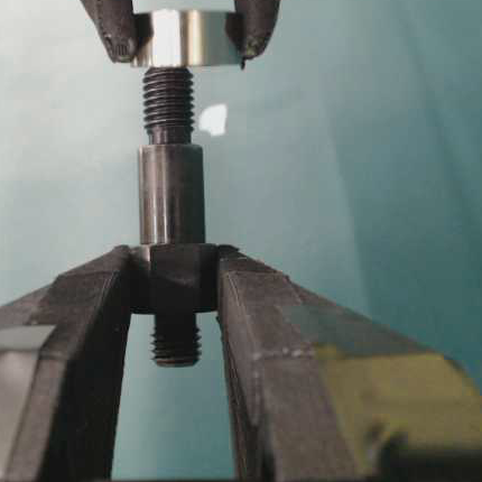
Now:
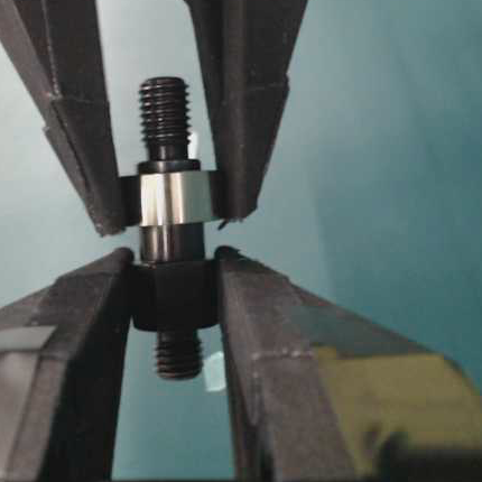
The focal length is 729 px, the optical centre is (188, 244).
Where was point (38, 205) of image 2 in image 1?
[70, 173]
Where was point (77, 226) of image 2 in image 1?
[108, 193]
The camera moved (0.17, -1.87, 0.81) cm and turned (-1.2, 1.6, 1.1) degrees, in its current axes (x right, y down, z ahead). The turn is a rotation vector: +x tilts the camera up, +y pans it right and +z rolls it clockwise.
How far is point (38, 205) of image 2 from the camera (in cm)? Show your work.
In image 1: (70, 173)
Lens distortion: small
With the camera's turn undone = (70, 173) rotated by (1.2, -1.6, -1.1) degrees = (47, 160)
Shift in y = 160 - 205 = -45 px
Pixels from centre = 160 - 244 = -84 px
Depth = (focal length × move down - pixels from centre × move ahead) / shift = (729 × (-1.87) - (-84) × 0.81) / (-45) = (-1363.23 - (-68.04)) / (-45) = -1295.19 / (-45) = 28.8 cm
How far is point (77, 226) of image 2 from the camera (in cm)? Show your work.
In image 1: (108, 193)
Lens distortion: small
With the camera's turn undone = (108, 193) rotated by (1.2, -1.6, -1.1) degrees = (86, 179)
Shift in y = 179 - 226 = -47 px
Pixels from centre = 179 - 244 = -65 px
Depth = (focal length × move down - pixels from centre × move ahead) / shift = (729 × (-1.87) - (-65) × 0.81) / (-47) = (-1363.23 - (-52.65)) / (-47) = -1310.58 / (-47) = 27.9 cm
